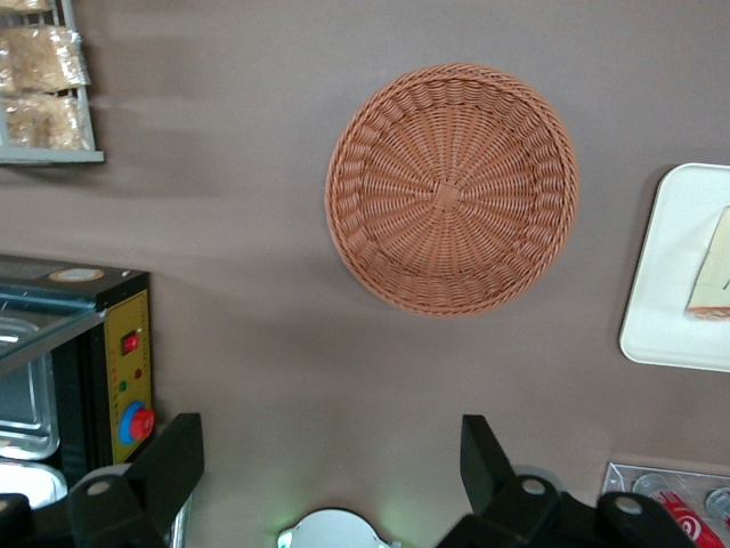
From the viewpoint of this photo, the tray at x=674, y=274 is 576 mm away.
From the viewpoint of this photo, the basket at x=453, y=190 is 553 mm away.
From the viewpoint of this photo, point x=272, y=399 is 666 mm away.
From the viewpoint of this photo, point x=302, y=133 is 566 mm away.
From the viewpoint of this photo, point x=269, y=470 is 699 mm away.
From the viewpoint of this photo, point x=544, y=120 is 487 mm away.
